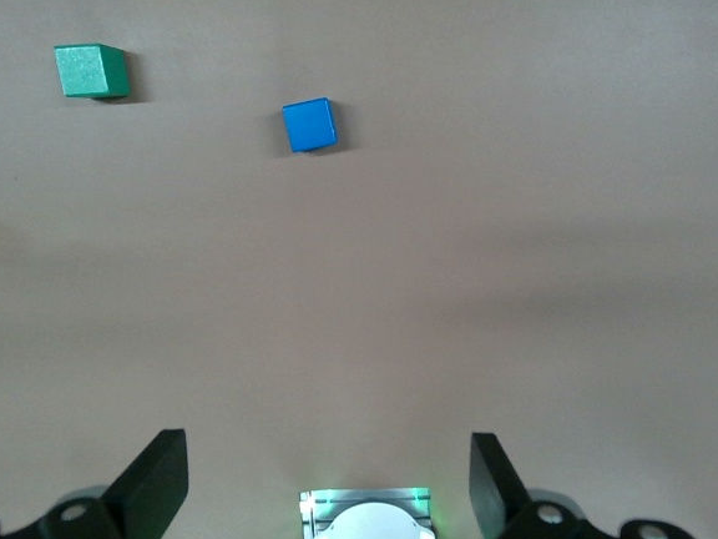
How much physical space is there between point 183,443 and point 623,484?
0.779 metres

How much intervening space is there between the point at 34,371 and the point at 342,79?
56.7 cm

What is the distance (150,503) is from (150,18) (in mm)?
559

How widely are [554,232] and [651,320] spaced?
0.625 feet

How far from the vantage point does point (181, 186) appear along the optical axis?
0.587 metres

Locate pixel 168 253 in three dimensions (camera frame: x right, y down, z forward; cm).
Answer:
(-24.1, -2.0, 61.3)

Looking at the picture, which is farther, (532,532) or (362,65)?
(362,65)

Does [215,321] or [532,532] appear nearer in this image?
[532,532]

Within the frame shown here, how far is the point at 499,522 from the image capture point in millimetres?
118

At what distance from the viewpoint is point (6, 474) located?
2.340 ft

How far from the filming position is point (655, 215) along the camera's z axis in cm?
59.8

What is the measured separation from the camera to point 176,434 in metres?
0.145

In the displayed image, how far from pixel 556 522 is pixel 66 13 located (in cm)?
65.6

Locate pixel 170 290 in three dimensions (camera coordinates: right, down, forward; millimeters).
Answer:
(-245, 27, 628)

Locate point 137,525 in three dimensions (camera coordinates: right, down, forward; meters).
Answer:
(-0.054, 0.063, 0.118)

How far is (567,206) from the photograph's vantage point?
59.5 centimetres

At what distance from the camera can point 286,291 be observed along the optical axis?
0.628 meters

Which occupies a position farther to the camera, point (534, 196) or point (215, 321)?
point (215, 321)

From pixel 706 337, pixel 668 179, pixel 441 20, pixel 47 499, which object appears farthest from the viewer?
pixel 47 499

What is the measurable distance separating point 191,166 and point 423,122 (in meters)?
0.282

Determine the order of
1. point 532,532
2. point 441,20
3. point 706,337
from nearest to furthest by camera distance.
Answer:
1. point 532,532
2. point 441,20
3. point 706,337

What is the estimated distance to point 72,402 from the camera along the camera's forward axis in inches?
26.65

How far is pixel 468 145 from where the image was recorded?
0.573m
